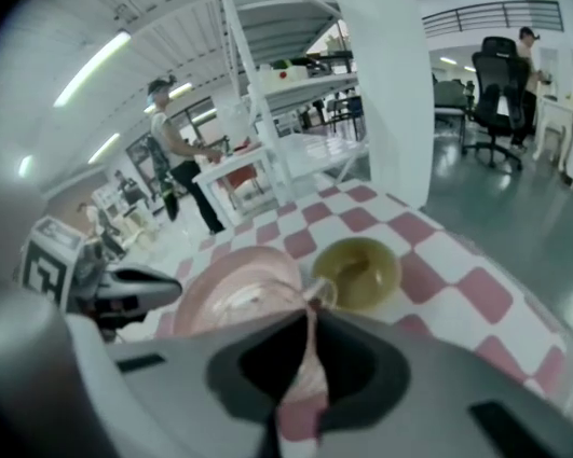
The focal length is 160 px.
Quick one: depth of the surface at (437,179), in centimeters? A rough figure will do.
95 centimeters.
Which has the larger distance to the camera, the surface at (272,171) or the surface at (241,130)?
The surface at (241,130).
Tell me the distance between the surface at (272,171) and the surface at (196,179). [centimeters] A rough figure will do.
57 centimeters.
What's the distance to the surface at (196,179) from the camera position, in centimeters? A rough figure will do.
113 centimeters.
Depth estimate for the surface at (318,146), please. [centimeters] A rough figure will do.
120 centimeters.
What depth does the camera see the surface at (245,150) at, in centimeters? A rough figure will do.
115 centimeters.
